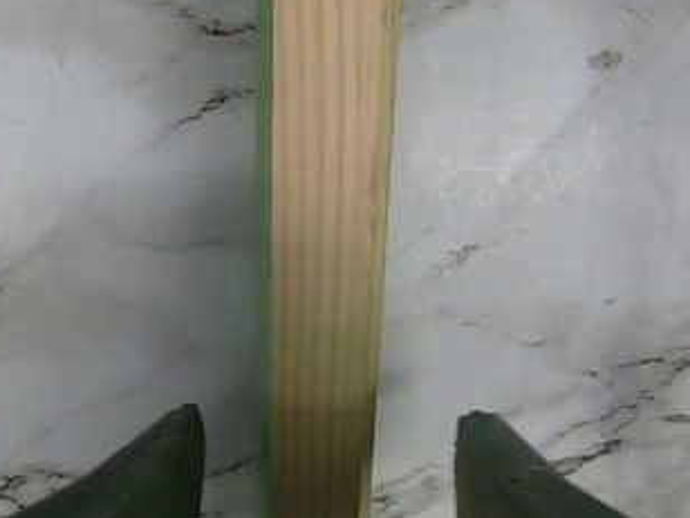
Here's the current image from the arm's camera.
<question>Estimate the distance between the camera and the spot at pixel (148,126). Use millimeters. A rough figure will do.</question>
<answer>142 mm.</answer>
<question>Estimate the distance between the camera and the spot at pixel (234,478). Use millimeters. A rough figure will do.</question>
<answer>108 mm.</answer>
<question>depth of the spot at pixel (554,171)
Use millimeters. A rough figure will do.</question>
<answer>157 mm.</answer>
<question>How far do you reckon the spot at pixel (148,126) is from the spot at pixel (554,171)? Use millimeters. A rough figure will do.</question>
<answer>70 mm.</answer>
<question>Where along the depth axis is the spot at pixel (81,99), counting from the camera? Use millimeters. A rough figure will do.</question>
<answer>139 mm.</answer>
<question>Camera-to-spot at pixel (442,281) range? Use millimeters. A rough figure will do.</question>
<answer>161 mm.</answer>
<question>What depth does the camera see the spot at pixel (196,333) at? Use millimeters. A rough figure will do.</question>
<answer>156 mm.</answer>
